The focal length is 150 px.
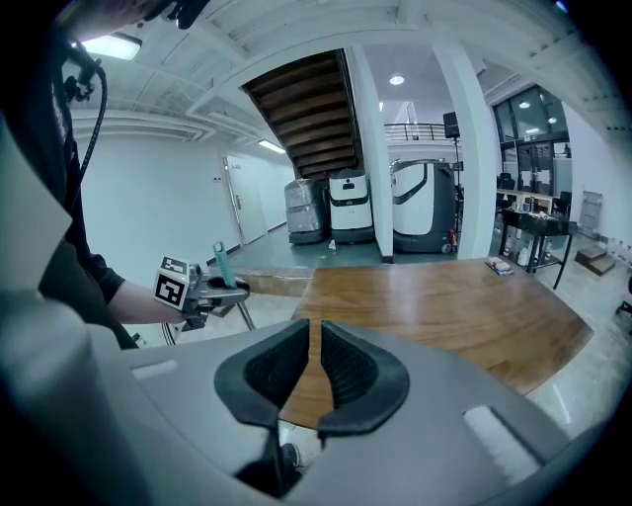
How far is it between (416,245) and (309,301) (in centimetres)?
153.0

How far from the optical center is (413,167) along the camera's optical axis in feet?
4.249

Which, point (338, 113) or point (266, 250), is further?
point (266, 250)

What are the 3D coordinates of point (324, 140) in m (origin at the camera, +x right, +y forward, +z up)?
(0.140, 2.328, 1.874)

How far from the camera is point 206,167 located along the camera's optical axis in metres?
2.180

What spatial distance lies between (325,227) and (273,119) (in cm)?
193.3

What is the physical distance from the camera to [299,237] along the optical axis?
2.487m

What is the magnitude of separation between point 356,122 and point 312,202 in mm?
1829

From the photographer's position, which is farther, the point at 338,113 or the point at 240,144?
the point at 240,144

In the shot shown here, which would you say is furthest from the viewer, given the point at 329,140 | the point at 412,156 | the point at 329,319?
the point at 412,156

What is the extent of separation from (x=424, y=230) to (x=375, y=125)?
1.179m

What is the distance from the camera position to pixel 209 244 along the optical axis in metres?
2.315

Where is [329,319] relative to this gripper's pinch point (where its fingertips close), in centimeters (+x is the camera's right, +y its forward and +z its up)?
(4.4, 30.3, -16.2)

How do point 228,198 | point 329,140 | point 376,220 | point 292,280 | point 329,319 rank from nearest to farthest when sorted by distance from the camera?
1. point 329,319
2. point 292,280
3. point 376,220
4. point 329,140
5. point 228,198

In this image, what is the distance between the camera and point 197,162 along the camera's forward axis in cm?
198.5

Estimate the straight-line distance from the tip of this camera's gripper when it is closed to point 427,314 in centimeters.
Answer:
42.1

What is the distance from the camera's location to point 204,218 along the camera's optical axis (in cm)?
222.0

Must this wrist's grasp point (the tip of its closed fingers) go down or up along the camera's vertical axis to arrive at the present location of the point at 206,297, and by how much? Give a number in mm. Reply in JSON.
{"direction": "down", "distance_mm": 49}

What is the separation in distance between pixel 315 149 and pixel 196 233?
8.267 ft

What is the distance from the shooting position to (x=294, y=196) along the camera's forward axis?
2.315 meters

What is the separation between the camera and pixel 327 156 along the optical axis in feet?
8.556

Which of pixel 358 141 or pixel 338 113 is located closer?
pixel 338 113

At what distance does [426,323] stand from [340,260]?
1.457m

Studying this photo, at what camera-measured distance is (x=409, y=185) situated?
4.535 ft

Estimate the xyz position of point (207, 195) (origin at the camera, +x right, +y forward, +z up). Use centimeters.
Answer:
(-195.5, 226.0, 91.8)

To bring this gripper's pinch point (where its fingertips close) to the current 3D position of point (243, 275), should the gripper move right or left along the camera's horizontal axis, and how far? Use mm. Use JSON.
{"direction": "left", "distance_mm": 939}

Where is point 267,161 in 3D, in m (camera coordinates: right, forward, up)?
(-1.471, 3.976, 2.521)
